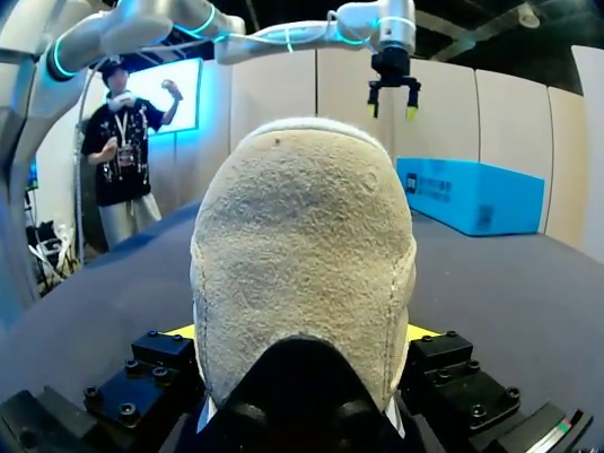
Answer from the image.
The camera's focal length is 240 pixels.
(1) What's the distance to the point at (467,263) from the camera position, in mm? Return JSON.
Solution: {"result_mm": 261}
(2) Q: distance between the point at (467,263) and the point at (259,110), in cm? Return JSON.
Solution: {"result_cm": 181.9}
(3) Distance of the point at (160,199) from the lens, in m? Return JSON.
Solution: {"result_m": 1.773}
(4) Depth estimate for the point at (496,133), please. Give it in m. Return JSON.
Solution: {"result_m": 1.411}
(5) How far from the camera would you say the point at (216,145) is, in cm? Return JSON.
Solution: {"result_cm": 186.2}
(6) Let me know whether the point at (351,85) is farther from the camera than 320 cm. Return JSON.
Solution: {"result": false}
